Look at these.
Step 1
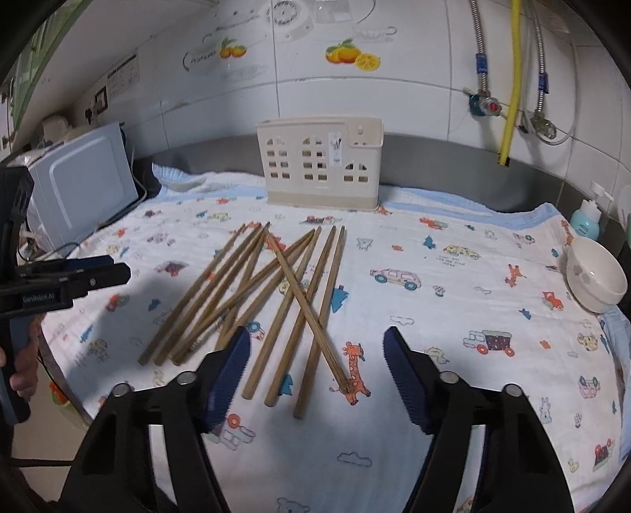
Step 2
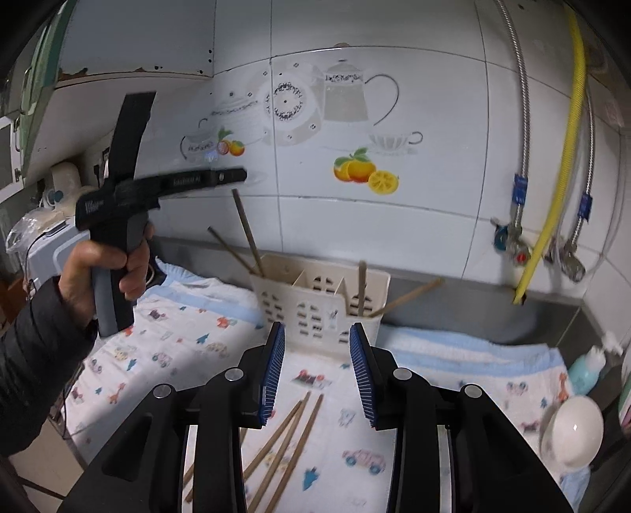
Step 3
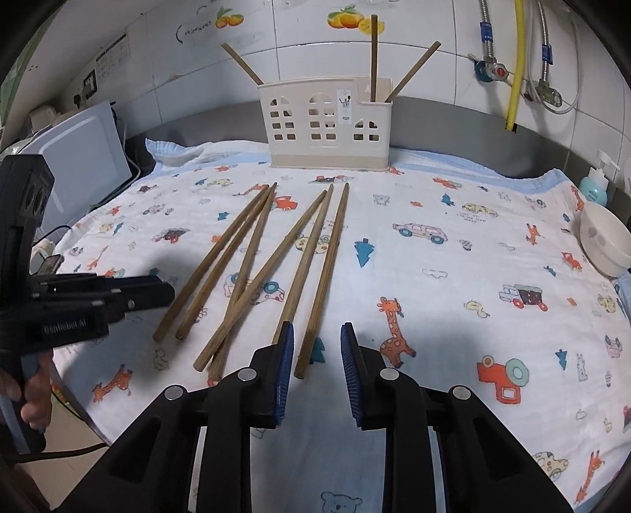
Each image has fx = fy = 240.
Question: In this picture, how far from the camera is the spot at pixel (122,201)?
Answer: 371 mm.

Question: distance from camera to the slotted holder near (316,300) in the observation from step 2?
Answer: 310 mm.

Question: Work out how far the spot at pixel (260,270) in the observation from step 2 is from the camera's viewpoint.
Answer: 355 mm.

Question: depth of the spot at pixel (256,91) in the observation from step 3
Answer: 380 mm.

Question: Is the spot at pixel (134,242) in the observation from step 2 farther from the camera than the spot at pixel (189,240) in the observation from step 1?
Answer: No.

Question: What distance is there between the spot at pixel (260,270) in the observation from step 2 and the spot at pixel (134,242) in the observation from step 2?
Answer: 203 mm.

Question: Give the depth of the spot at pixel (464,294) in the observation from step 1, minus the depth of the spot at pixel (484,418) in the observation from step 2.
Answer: 171 mm.

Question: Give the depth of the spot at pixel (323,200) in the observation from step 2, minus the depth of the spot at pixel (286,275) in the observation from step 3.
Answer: 189 mm.

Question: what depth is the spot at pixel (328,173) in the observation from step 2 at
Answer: 356 mm.

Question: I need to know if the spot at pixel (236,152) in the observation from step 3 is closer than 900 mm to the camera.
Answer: Yes.

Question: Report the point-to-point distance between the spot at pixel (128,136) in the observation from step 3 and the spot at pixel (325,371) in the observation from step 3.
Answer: 781 mm.

